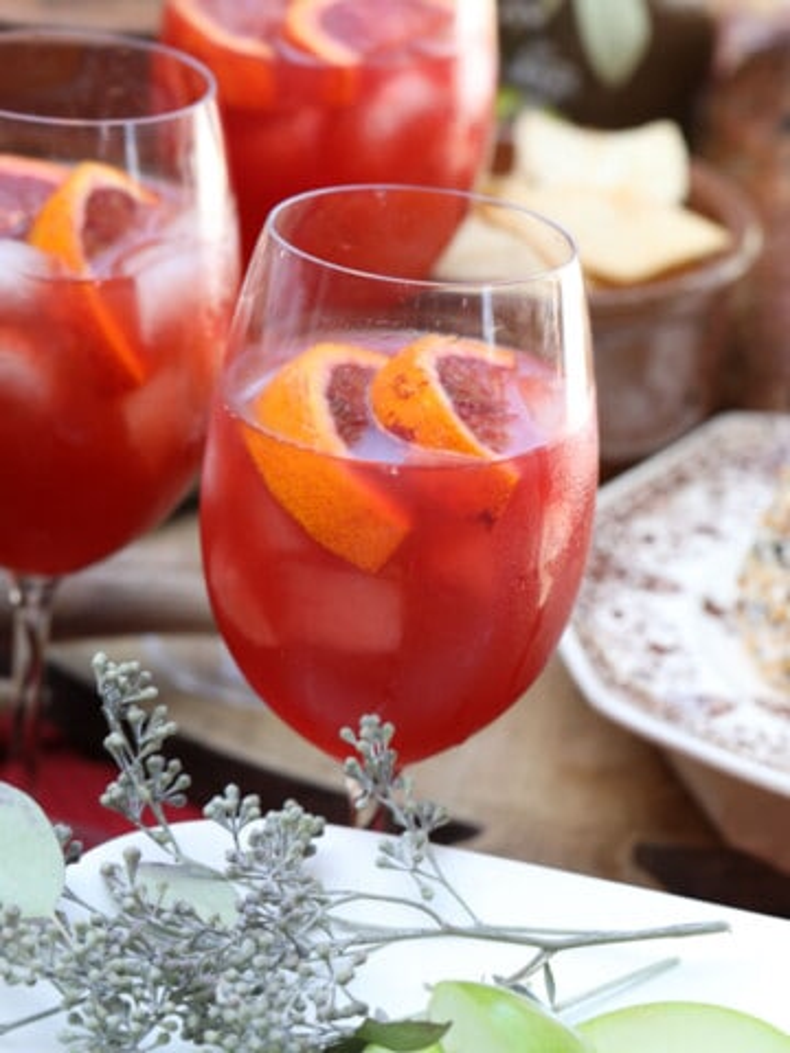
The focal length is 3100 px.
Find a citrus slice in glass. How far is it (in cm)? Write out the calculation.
Location: (88, 235)
Endpoints: (82, 163), (128, 385)
Size in pixels = √((128 - 82)² + (385 - 163)²) = 227 px
Physical size ≈ 5.4 cm
Distance = focal length × physical size / size in pixels = 3100 × 5.4 / 227 = 73.7 cm
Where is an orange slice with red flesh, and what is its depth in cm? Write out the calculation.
Location: (321, 453)
Endpoints: (301, 354), (358, 567)
Size in pixels = √((358 - 301)² + (567 - 354)²) = 220 px
Physical size ≈ 4.7 cm
Distance = focal length × physical size / size in pixels = 3100 × 4.7 / 220 = 66.2 cm
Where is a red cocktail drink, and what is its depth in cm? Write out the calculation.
Location: (396, 558)
Endpoints: (216, 606), (593, 501)
Size in pixels = √((593 - 216)² + (606 - 501)²) = 391 px
Physical size ≈ 8.5 cm
Distance = focal length × physical size / size in pixels = 3100 × 8.5 / 391 = 67.4 cm
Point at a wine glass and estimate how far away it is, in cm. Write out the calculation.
Location: (402, 461)
Endpoints: (402, 760), (424, 189)
Size in pixels = √((424 - 402)² + (760 - 189)²) = 571 px
Physical size ≈ 12.4 cm
Distance = focal length × physical size / size in pixels = 3100 × 12.4 / 571 = 67.3 cm
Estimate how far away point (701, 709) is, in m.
0.830
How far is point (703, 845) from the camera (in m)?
0.849
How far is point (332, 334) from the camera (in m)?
0.676
